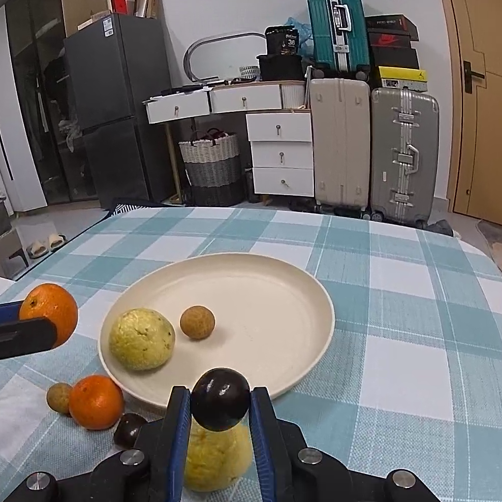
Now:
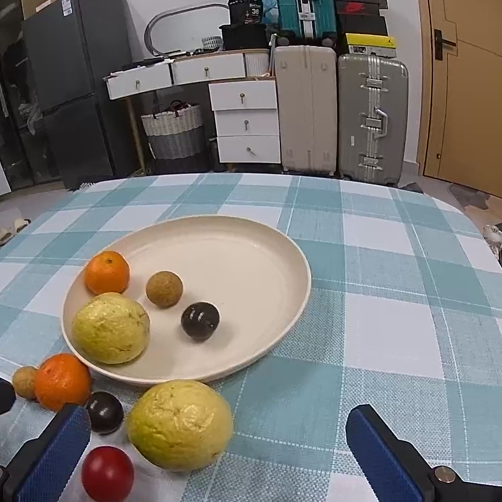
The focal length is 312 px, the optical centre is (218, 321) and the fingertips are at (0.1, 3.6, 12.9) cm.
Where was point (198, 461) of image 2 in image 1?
[217, 483]
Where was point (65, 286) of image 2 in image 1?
[102, 310]
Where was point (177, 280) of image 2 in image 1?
[209, 314]
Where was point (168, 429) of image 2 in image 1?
[194, 452]
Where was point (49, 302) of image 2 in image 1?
[85, 323]
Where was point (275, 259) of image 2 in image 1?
[301, 299]
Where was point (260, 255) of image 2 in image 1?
[288, 295]
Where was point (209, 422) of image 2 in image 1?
[231, 449]
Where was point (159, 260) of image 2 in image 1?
[193, 294]
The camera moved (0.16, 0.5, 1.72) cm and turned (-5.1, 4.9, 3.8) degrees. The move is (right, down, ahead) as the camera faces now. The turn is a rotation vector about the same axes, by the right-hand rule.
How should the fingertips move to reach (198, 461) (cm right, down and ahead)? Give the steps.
Same point in image 1: (217, 483)
Lens distortion: too large to triangulate
Estimated depth ≈ 13.9 cm
Right of the camera ≈ -1.0 cm
Down from the camera ≈ 6.7 cm
From the fingertips = (right, down, depth) - fingertips = (-1.0, 6.7, 13.9) - (0.1, 3.6, 12.9) = (-1.1, 3.1, 1.0) cm
Between the fingers? no
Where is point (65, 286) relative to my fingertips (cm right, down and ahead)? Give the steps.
Same point in image 1: (102, 310)
Lens distortion: too large to triangulate
Estimated depth ≈ 31.0 cm
Right of the camera ≈ -16.7 cm
Down from the camera ≈ -3.9 cm
From the fingertips = (right, down, depth) - fingertips = (-16.7, -3.9, 31.0) - (0.1, 3.6, 12.9) = (-16.8, -7.5, 18.1) cm
Between the fingers? no
